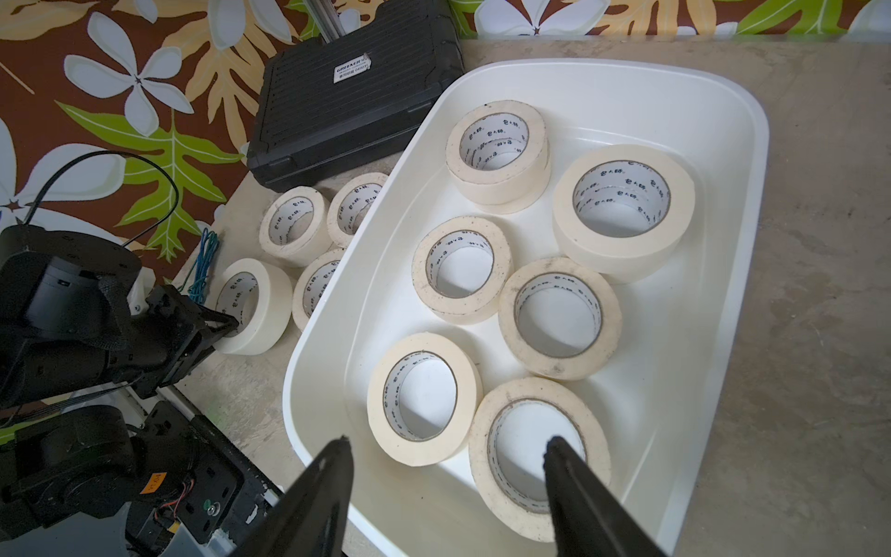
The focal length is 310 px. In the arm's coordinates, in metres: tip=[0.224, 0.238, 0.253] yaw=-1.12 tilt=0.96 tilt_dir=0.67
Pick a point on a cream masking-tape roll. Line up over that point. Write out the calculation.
Cream masking-tape roll: at (530, 411)
Spot straight below the gripper: (518, 449)
Gap right in the image ~ 0.015 m
Gap up in the image ~ 0.032 m
Image right, in the arm's axes = (cos(yaw), sin(yaw)) = (cos(-1.12), sin(-1.12)) = (0.436, -0.900)
Image up, in the arm's axes = (-sin(yaw), cos(yaw)) = (0.900, 0.436)
Move = gap right * image right + gap up * image up = 0.015 * (0.436, -0.900) + 0.032 * (0.900, 0.436) = (0.035, 0.000) m
Target = tip + move = (0.224, 0.238) + (0.035, 0.000) = (0.259, 0.238) m
Length of the move = sqrt(0.035**2 + 0.000**2) = 0.035 m
Lined up before the move (within 0.02 m)? 0.035 >= 0.02, so no
